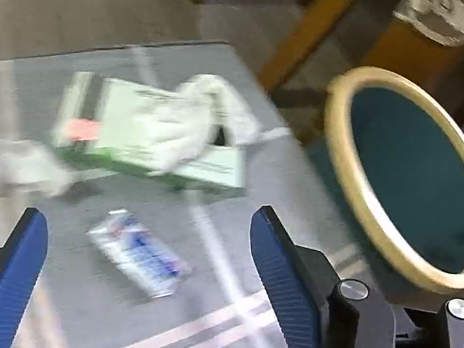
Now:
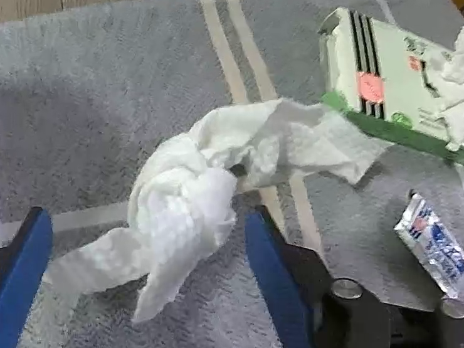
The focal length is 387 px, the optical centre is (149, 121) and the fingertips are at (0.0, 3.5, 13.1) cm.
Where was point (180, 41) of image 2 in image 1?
out of view
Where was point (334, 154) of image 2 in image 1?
[34, 175]
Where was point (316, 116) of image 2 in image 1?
[22, 149]
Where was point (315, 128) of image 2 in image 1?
[25, 158]
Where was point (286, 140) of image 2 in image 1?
[2, 165]
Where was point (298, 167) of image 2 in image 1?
[18, 185]
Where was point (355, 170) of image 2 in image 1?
[51, 188]
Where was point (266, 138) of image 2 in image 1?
out of view
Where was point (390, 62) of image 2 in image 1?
[110, 110]
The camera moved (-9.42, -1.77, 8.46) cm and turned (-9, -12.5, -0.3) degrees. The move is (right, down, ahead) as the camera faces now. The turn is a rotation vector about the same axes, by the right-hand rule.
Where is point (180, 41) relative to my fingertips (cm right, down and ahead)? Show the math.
Match in image 1: out of view, so can't triangulate
Depth ≈ 18.6 cm
Right of the camera = (x − centre x) × depth ÷ focal length = (180 − 149) × 18.6 ÷ 387 = 1.5 cm
Down from the camera = (y − centre y) × depth ÷ focal length = (41 − 121) × 18.6 ÷ 387 = -3.8 cm
Offset = (right, down, depth) − fingertips = (1.5, -3.8, 18.6) − (0.0, 3.5, 13.1) = (1.5, -7.3, 5.5) cm
Between the fingers? no
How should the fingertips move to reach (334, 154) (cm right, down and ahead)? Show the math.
Match in image 1: (34, 175)
Lens distortion: too large to triangulate
Depth ≈ 14.8 cm
Right of the camera ≈ 7.7 cm
Down from the camera ≈ 1.4 cm
Offset = (right, down, depth) − fingertips = (7.7, 1.4, 14.8) − (0.0, 3.5, 13.1) = (7.7, -2.1, 1.7) cm
Between the fingers? no
